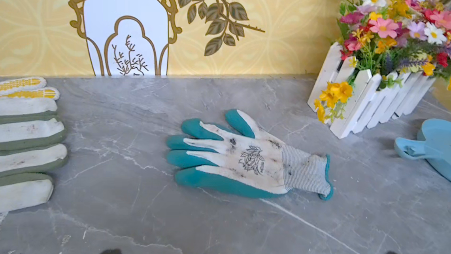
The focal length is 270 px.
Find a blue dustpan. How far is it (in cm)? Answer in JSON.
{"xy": [443, 146], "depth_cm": 46.4}
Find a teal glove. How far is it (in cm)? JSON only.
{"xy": [246, 163], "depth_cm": 35.1}
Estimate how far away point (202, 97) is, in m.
0.455
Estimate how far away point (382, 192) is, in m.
0.379
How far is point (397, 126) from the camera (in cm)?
49.5
